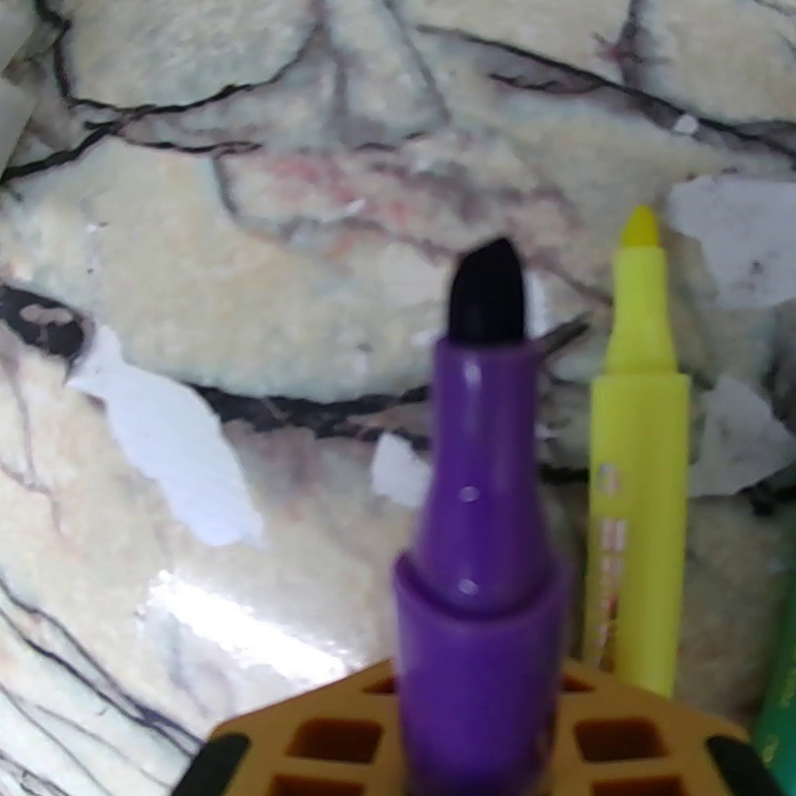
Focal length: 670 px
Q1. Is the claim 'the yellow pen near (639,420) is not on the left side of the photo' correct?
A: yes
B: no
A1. A: yes

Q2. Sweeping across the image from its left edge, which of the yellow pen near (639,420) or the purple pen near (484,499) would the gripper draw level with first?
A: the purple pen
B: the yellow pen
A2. A: the purple pen

